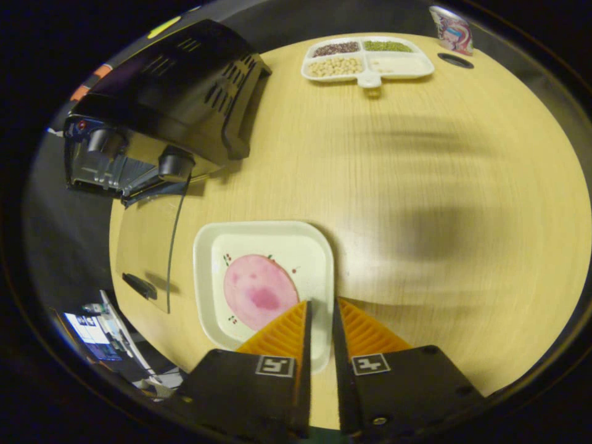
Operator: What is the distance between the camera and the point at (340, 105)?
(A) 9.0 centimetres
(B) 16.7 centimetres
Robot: B
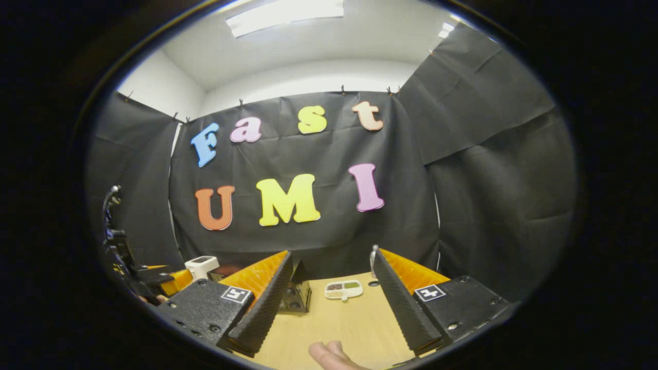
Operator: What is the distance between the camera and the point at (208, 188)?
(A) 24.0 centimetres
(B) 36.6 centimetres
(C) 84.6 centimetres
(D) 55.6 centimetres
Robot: C
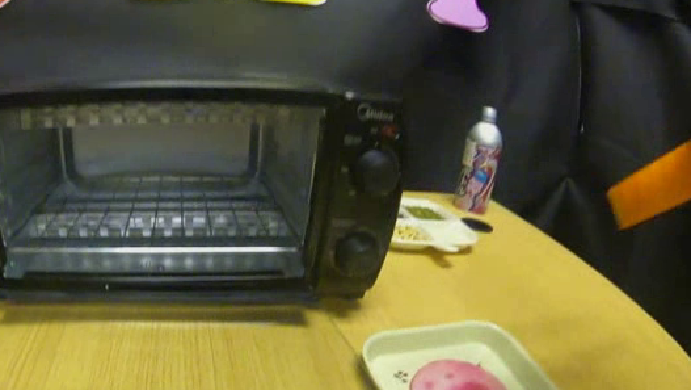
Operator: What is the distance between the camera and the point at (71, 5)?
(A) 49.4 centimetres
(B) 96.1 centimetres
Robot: A
